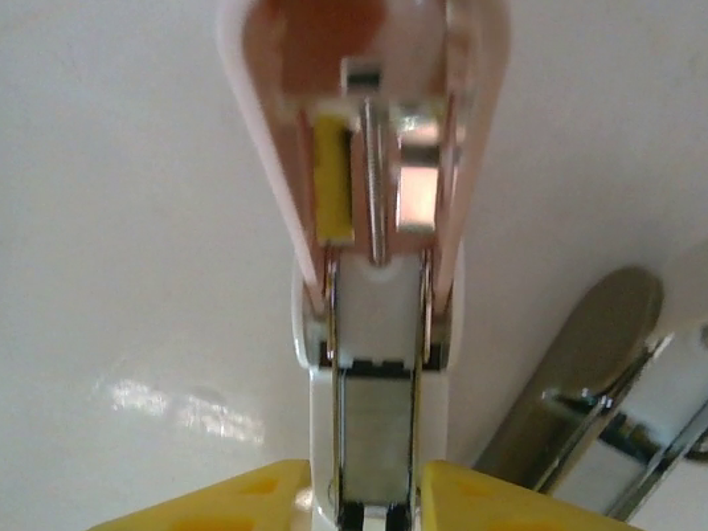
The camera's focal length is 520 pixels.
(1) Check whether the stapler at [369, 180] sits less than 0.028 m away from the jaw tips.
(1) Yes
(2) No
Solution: (2)
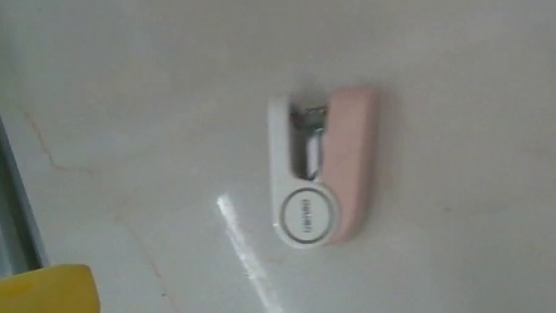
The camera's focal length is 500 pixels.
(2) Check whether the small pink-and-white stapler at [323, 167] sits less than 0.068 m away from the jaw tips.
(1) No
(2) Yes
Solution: (1)
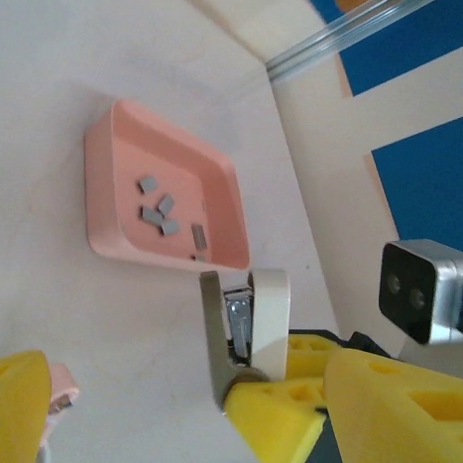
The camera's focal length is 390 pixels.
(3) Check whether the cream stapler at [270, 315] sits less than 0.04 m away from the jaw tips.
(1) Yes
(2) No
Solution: (2)
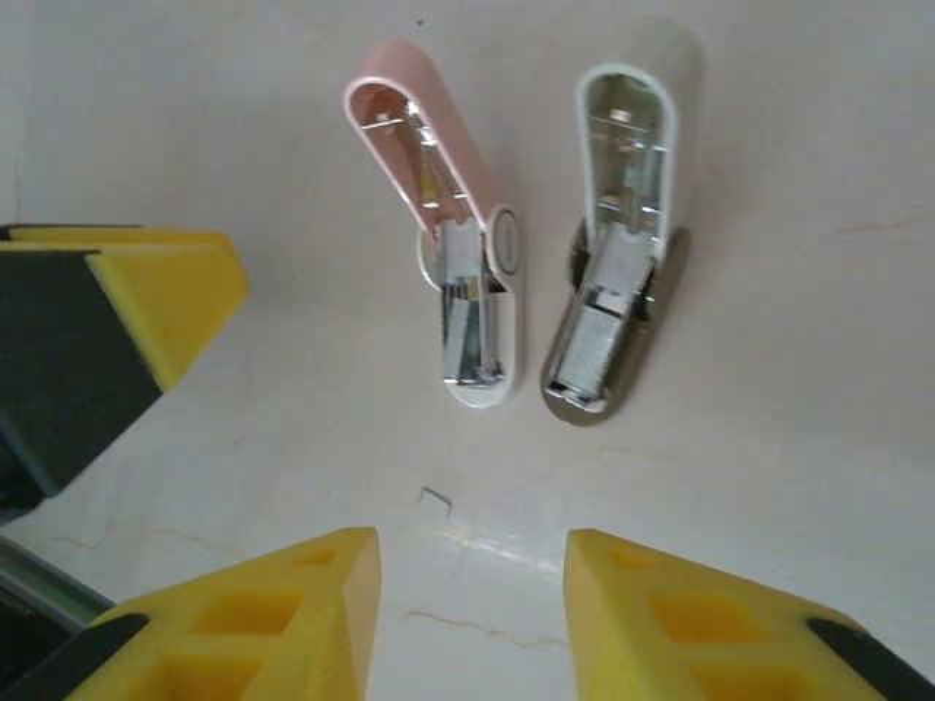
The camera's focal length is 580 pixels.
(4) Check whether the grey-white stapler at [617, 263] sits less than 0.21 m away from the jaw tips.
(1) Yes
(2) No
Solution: (1)
